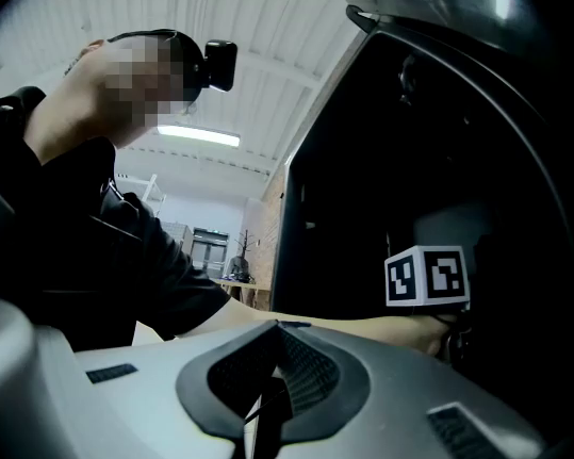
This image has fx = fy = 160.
How far is the spot at pixel (249, 193) away from the spot at pixel (283, 158) in feet? Format: JSON
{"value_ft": 4.0}
Which is nearer to the camera, would you say: the spot at pixel (142, 157) or the spot at pixel (282, 118)? Format: JSON
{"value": "spot at pixel (282, 118)"}
Which object lies further away from the lens, the spot at pixel (249, 193) or the spot at pixel (390, 271)? Format: JSON
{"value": "spot at pixel (249, 193)"}
